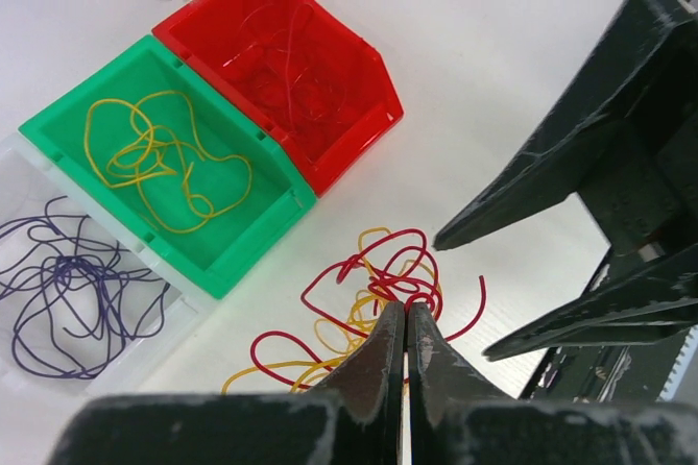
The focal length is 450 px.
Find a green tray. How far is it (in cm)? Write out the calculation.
Location: (155, 73)
Endpoints: (119, 220), (225, 100)
Size in pixels = sqrt((225 - 119)**2 + (220 - 100)**2) = 160 px
Actual size ~ 12.0 cm
Distance = focal length * actual size / size in pixels = 450 * 12.0 / 160 = 33.8 cm
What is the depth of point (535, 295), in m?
0.450
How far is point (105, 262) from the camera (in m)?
0.379
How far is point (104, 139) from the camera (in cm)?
35.7
